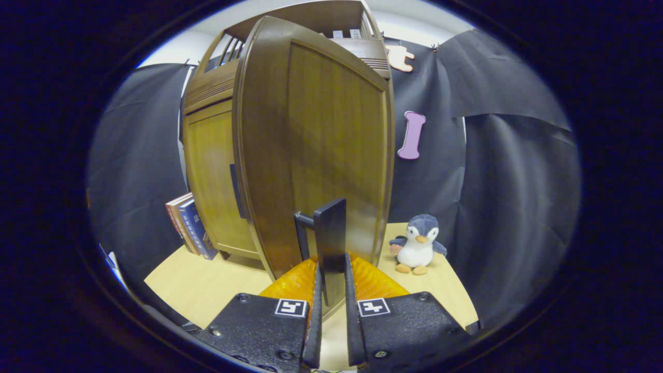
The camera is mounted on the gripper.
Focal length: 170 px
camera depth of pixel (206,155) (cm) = 32.9
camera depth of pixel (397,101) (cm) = 70.8
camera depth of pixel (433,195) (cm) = 86.7
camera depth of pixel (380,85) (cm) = 22.9
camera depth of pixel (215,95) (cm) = 26.0
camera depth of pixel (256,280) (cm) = 43.5
